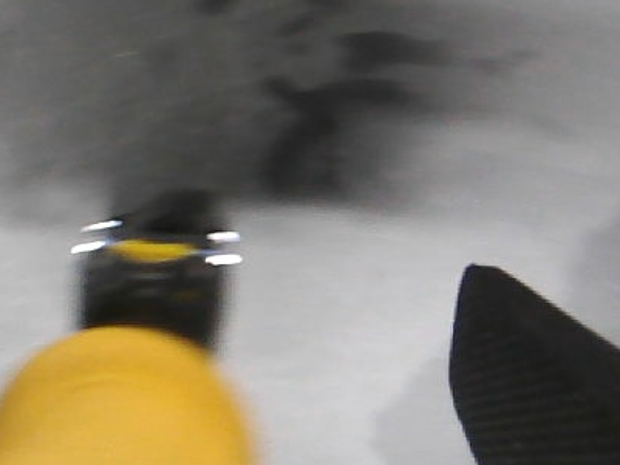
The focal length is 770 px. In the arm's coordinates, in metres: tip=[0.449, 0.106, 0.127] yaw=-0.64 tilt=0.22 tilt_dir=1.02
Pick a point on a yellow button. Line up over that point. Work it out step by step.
Yellow button: at (119, 433)
Where the gripper would land: (208, 326)
Gap right in the picture ≈ -0.011 m
Gap up in the picture ≈ -0.003 m
Picture right, in the arm's axes = (cos(yaw), sin(yaw)) = (cos(-0.64), sin(-0.64)) = (0.802, -0.597)
Picture up, in the arm's axes = (-sin(yaw), cos(yaw)) = (0.597, 0.802)
Move = gap right * picture right + gap up * picture up = -0.011 * (0.802, -0.597) + (-0.003) * (0.597, 0.802) = (-0.011, 0.004) m
New position = tip + move = (0.449, 0.106) + (-0.011, 0.004) = (0.438, 0.110) m
Length of the move = sqrt((-0.011)^2 + 0.004^2) = 0.012 m
Lined up before moving (within 0.02 m)? 0.012 < 0.02, so yes
